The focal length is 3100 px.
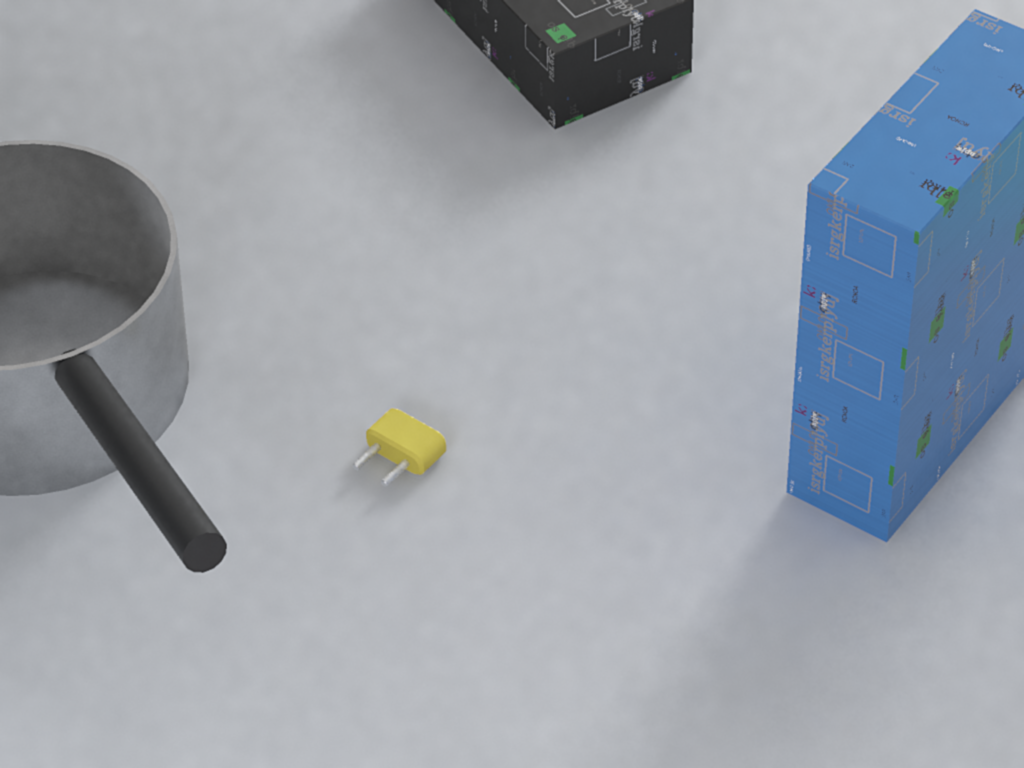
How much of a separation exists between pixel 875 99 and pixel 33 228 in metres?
0.49

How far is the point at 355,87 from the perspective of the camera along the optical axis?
1810mm

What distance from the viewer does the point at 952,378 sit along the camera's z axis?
153.6cm

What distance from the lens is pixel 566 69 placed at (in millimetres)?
1753

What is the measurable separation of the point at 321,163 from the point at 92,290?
160 millimetres

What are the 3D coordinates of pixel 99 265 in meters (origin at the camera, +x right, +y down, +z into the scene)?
(-0.225, -0.065, 1.691)

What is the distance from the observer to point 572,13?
5.788ft

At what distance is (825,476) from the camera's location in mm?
1557

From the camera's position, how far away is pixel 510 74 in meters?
1.80

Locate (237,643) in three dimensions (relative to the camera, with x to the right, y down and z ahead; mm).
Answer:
(-135, 127, 1523)

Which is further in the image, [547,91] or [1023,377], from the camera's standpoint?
[547,91]

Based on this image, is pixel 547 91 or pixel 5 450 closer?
pixel 5 450

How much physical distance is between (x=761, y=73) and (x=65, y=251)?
42.2 centimetres

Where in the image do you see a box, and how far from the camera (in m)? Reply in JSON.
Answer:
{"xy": [913, 284], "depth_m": 1.429}

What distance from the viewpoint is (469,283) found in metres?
1.70

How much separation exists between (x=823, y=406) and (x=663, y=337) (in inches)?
6.36

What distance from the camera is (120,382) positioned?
156.3cm

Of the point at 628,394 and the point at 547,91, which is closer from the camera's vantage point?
the point at 628,394
